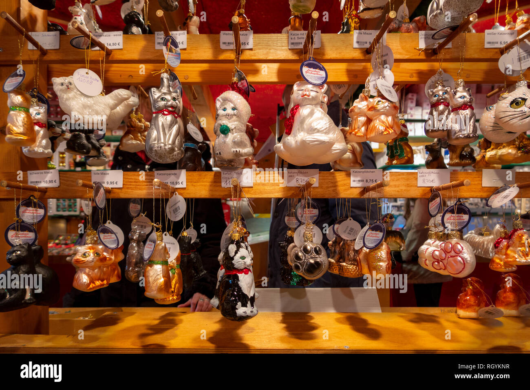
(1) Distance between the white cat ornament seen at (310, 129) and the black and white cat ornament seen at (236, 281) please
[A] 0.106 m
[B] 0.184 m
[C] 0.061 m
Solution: [B] 0.184 m
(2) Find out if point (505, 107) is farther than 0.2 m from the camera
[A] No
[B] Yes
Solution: [B] Yes
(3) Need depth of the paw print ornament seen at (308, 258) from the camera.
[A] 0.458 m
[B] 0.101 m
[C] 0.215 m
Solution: [A] 0.458 m
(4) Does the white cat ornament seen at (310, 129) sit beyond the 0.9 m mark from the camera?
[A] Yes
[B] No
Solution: [B] No
